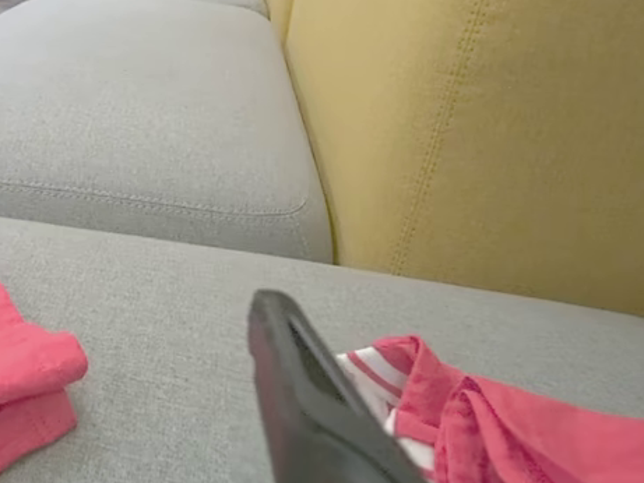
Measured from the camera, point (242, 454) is 0.28 m away.
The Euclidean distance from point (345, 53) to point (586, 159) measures 0.33 m.
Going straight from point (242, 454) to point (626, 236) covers 0.41 m.
